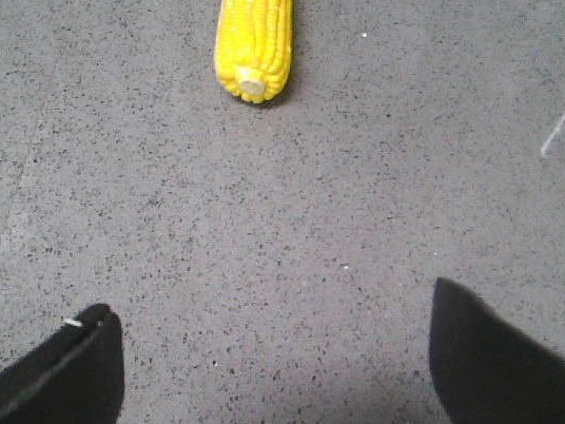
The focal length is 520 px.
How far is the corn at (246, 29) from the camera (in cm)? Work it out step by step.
Physical size ~ 5.1 cm
Endpoints: (217, 29), (292, 29)
Size in pixels = 292 - 217 = 75 px
Depth = focal length * physical size / size in pixels = 520 * 5.1 / 75 = 35.4 cm
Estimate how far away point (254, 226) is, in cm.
31.2
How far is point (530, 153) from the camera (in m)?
0.346
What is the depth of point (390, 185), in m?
0.330
